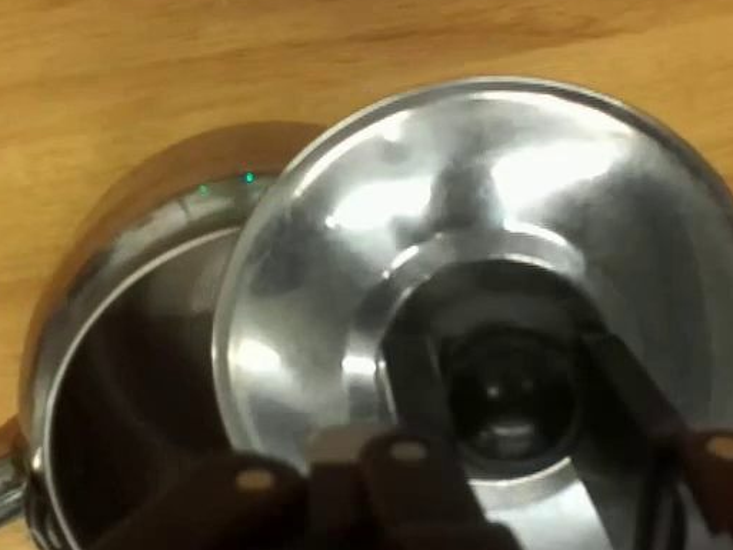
Give the depth of the teapot located at (127, 260) relative to the camera. Report lengths in centimeters.

20.3

How far does the spot at pixel (635, 140) lie from the point of view of this shot? Report lengths in centimeters.

17.3

If you stretched a string from the teapot located at (127, 260) straight to the spot at pixel (442, 506), how long would it be? Report lengths in centimeters.

10.8

